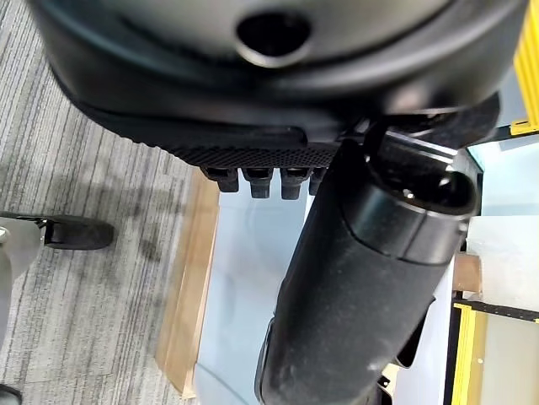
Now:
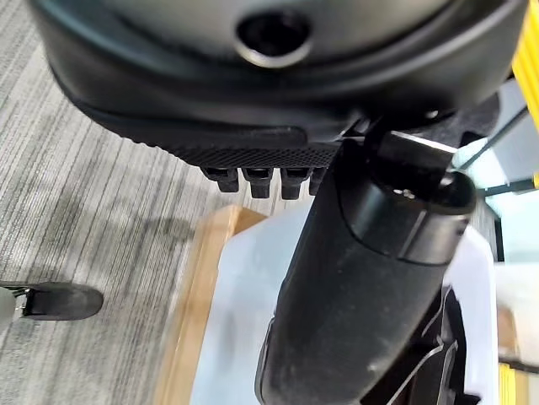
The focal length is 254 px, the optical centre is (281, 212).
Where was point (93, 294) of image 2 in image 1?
[104, 227]
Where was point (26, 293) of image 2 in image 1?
[45, 224]
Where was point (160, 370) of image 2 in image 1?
[168, 294]
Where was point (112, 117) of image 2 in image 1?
on the gripper
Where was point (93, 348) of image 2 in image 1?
[109, 275]
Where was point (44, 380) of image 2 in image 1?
[66, 300]
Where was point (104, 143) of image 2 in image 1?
hidden
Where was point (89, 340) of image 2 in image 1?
[104, 267]
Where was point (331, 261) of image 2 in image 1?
on the gripper
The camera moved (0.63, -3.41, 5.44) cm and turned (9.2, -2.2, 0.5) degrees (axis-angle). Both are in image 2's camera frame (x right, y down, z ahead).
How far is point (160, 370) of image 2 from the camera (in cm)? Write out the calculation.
In image 1: (168, 294)
Lens distortion: small
Without the rotation = (168, 294) rotated by (-9.2, 2.2, -0.5) degrees = (173, 341)
Disparity in y = 341 - 370 = -29 px
Pixels from centre = 341 - 212 = 129 px
Depth = (focal length * move down - pixels from centre * move ahead) / disparity = (254 * (-3.41) - 129 * 5.44) / (-29) = (-866.14 - 701.76) / (-29) = -1567.9 / (-29) = 54.1 cm
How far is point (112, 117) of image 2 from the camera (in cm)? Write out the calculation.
In image 1: it moves with the camera, so can't triangulate
Depth ~ 6.4 cm
